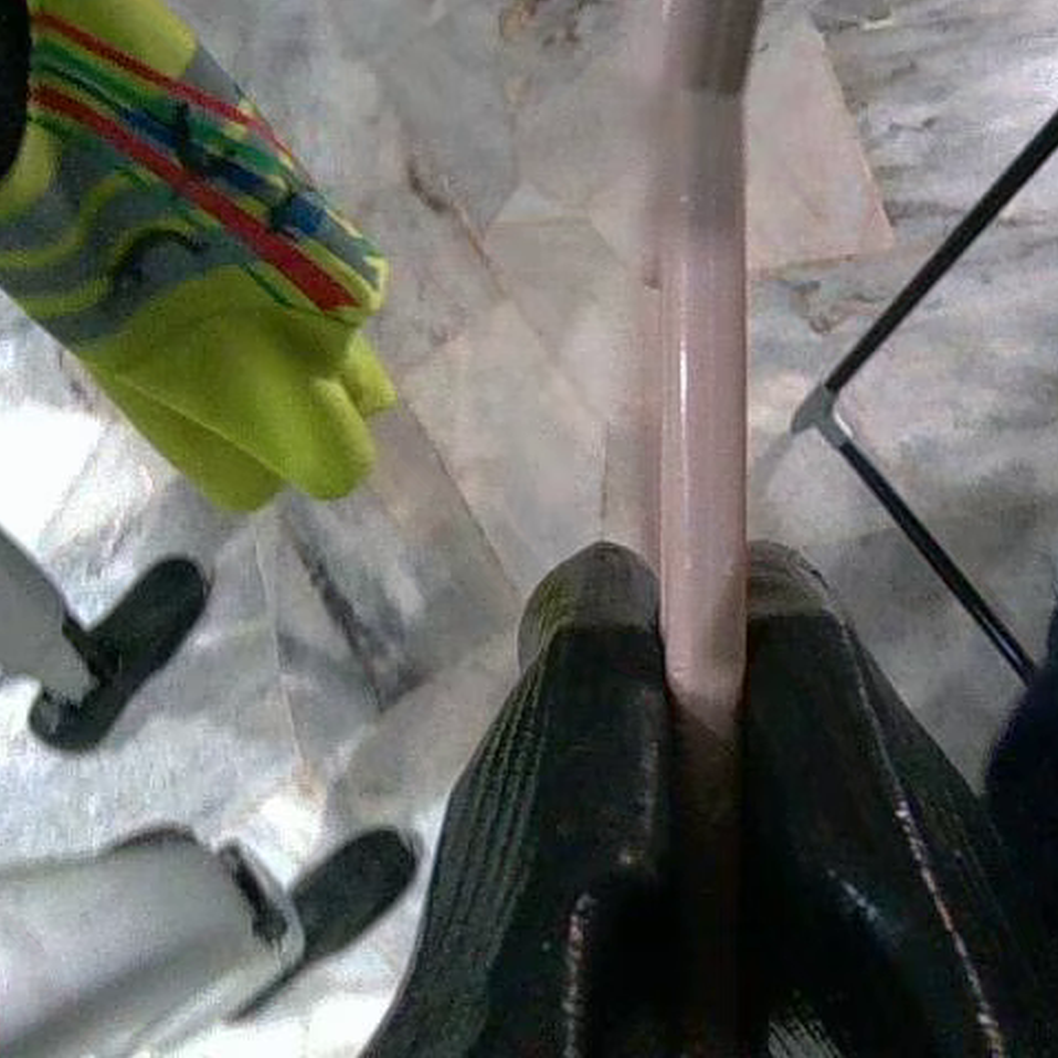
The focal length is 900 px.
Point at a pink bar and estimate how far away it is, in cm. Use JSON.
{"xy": [699, 332], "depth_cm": 7.0}
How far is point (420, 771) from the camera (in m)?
0.71
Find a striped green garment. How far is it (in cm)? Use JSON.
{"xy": [188, 244], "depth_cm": 32.5}
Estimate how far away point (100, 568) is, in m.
0.77
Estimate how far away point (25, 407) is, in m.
0.82
